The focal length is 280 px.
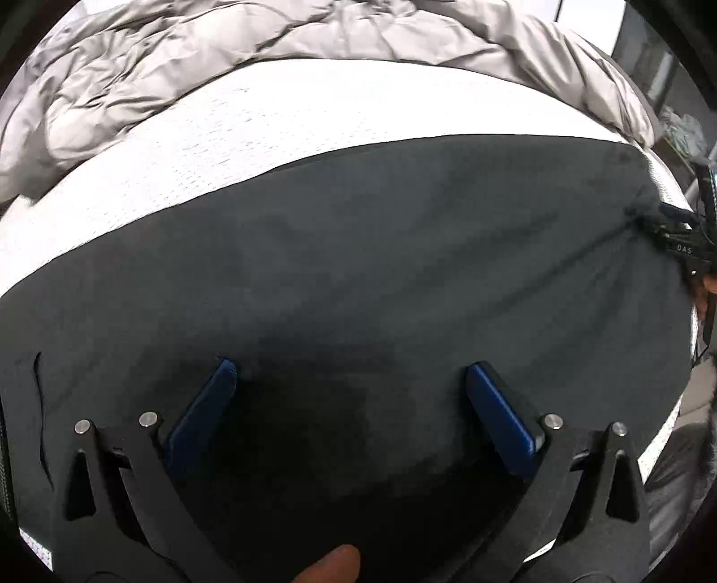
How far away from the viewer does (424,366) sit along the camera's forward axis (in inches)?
4.61

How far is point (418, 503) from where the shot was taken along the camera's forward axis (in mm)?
91

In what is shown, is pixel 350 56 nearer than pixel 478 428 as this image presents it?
No

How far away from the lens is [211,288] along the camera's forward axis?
5.04 inches

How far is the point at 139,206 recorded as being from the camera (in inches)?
6.19

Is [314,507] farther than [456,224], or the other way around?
[456,224]

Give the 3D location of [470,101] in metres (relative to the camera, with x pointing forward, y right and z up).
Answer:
(0.261, 0.145, 0.228)

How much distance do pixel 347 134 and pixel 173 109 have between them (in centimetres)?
27.9

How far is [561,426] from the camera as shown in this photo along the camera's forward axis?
0.06 m

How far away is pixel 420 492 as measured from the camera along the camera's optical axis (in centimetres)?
9.4

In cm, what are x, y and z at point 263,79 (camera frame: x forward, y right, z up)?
(28.6, -12.2, 28.4)

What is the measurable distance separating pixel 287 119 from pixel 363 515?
28.8 centimetres

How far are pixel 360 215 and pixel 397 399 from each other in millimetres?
97

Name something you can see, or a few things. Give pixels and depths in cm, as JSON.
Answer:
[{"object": "dark pants", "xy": [359, 269], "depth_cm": 13.7}, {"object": "white mattress", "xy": [269, 121], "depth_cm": 21.5}]

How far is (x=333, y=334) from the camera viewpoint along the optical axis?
124mm

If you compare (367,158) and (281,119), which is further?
(281,119)

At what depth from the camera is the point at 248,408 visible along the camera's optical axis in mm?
107

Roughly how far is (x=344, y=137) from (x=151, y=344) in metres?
0.20
